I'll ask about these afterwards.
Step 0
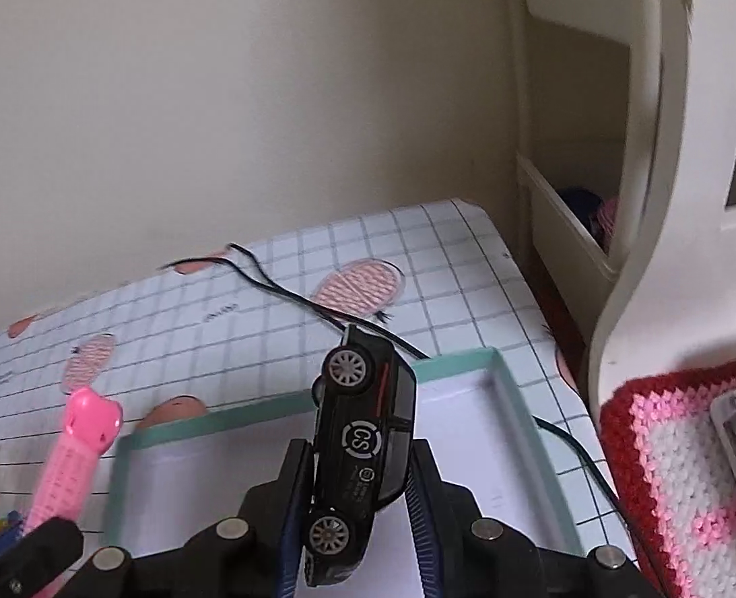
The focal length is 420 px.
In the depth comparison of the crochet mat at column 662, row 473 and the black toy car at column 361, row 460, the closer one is the black toy car.
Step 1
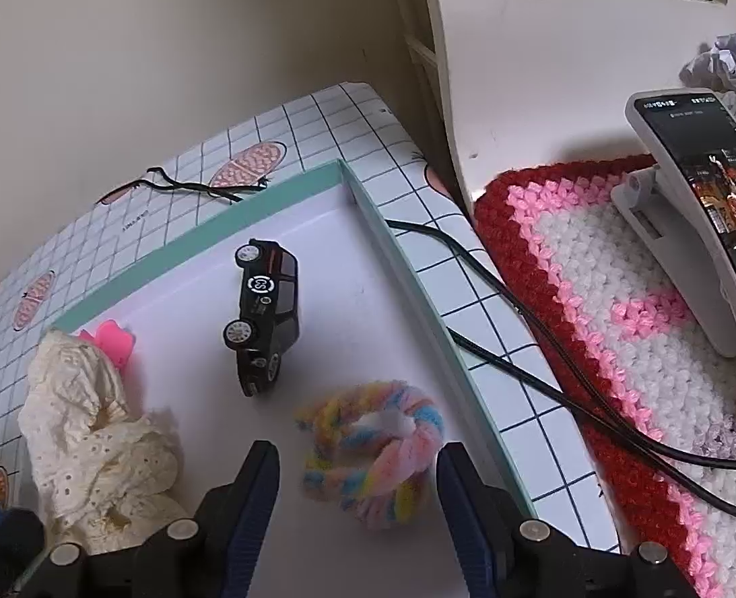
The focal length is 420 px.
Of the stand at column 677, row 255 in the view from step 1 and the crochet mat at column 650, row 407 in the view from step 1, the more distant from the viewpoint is the stand.
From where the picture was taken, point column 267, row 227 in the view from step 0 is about 46 centimeters away.
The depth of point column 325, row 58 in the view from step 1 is 41 centimeters.
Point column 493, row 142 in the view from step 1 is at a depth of 20 centimeters.
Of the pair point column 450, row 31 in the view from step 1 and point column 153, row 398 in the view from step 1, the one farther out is point column 153, row 398 in the view from step 1.
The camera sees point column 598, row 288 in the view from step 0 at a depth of 28 centimeters.
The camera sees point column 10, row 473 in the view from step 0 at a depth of 24 centimeters.
